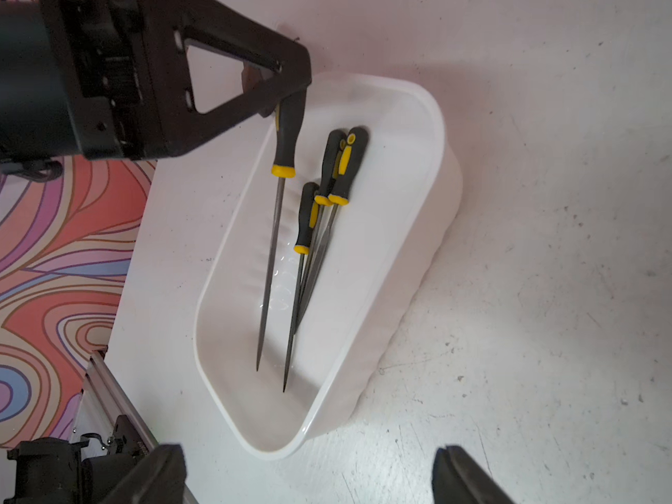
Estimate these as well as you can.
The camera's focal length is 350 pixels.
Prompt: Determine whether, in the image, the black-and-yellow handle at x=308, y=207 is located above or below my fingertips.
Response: above

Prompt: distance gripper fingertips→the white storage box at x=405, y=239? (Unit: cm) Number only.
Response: 12.9

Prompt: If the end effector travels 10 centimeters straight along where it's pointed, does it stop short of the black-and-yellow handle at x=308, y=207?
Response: yes

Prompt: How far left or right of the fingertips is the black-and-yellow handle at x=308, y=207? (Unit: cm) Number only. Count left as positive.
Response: 1.0

